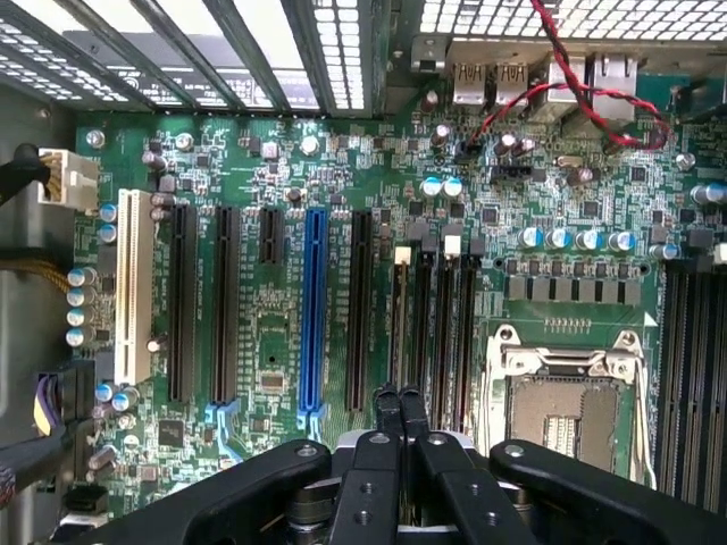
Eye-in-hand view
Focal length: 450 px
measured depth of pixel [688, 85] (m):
0.189
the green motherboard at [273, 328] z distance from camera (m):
0.207
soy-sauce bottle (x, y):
not in this picture
